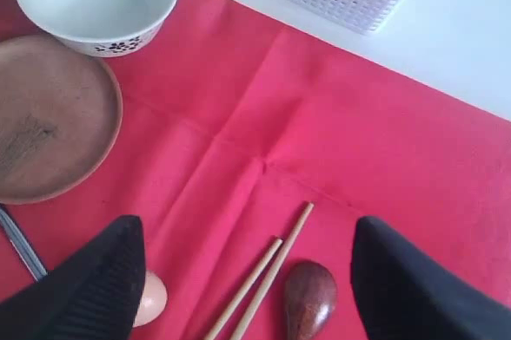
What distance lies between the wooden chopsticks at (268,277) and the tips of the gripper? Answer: 23.3 cm
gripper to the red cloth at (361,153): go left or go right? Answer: right
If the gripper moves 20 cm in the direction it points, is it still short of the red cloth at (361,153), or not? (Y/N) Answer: Y
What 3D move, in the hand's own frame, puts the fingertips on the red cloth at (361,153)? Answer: right by 10.1 cm / down by 7.8 cm / forward by 24.0 cm
